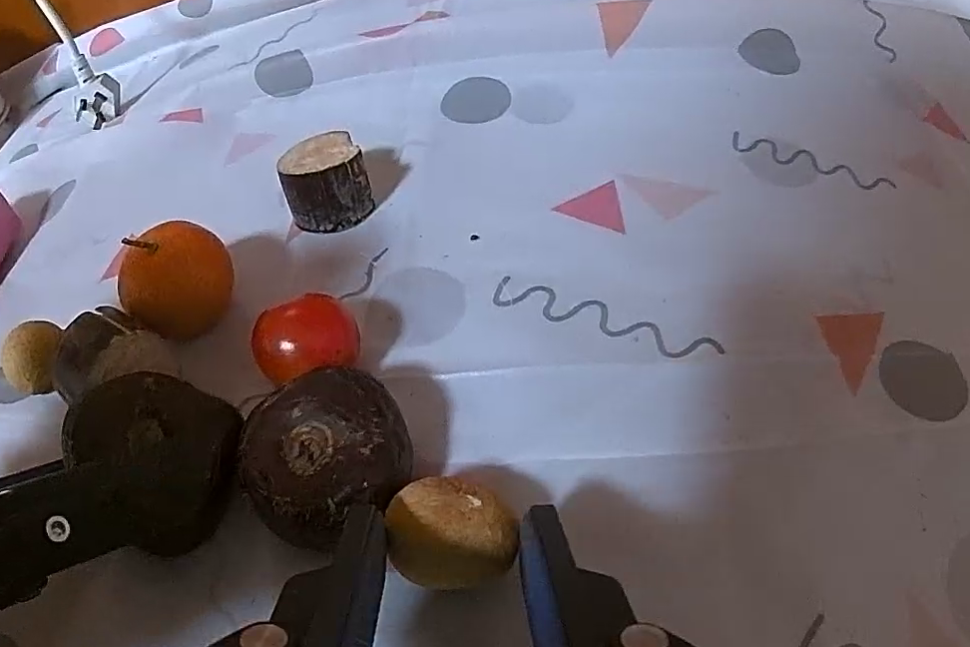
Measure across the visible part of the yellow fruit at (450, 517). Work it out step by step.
Real size ≈ 2.4 cm
Endpoints: (447, 477), (457, 589)
Size in pixels = √((457 - 447)² + (589 - 477)²) = 112 px
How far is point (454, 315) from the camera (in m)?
0.182
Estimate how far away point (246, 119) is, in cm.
27.7
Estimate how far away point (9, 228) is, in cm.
25.5
